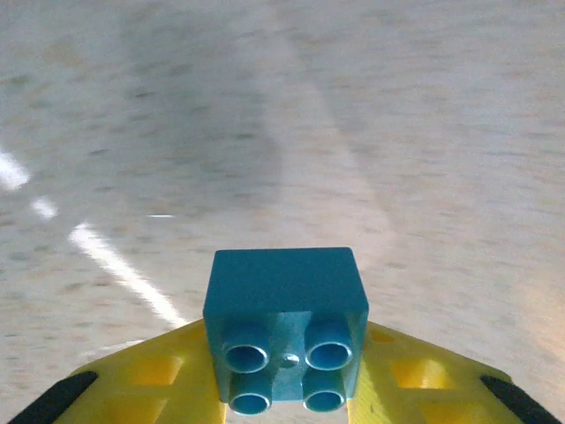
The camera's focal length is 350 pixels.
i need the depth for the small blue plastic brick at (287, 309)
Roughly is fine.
7 cm
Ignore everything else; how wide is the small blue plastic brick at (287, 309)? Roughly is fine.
3 cm
